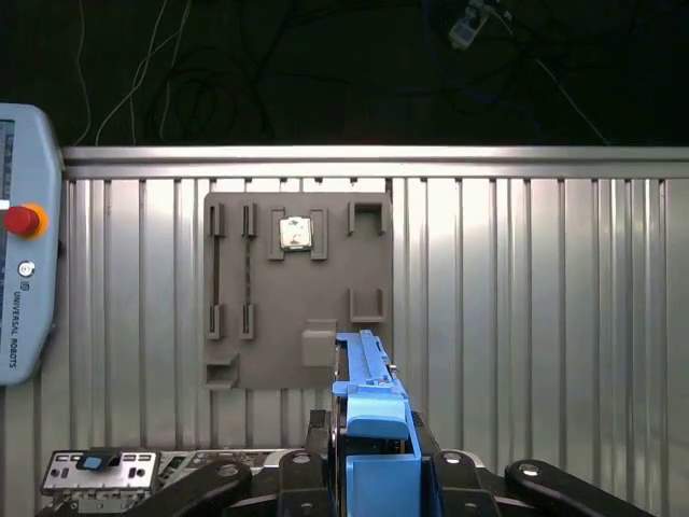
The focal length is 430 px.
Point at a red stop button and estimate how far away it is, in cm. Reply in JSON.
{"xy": [23, 221], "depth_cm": 42.0}
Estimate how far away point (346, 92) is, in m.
1.312
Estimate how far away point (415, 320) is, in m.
0.480
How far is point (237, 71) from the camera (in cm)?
130.9
